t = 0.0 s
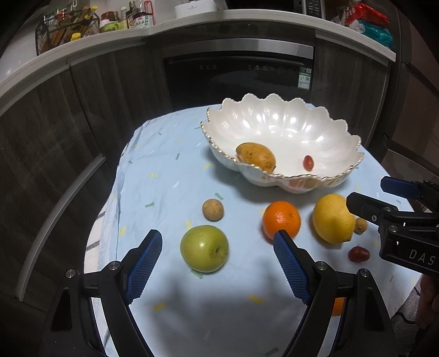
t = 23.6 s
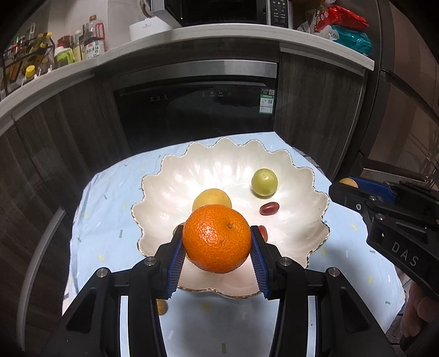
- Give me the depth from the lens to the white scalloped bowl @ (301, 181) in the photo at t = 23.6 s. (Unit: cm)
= 26.1
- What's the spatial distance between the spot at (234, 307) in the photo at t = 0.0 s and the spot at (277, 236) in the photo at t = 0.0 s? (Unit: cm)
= 9.3
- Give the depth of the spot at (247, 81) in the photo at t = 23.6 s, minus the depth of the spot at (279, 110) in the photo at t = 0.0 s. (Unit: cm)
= 8.5
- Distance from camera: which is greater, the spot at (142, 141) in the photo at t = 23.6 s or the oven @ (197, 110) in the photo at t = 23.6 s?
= spot at (142, 141) in the photo at t = 23.6 s
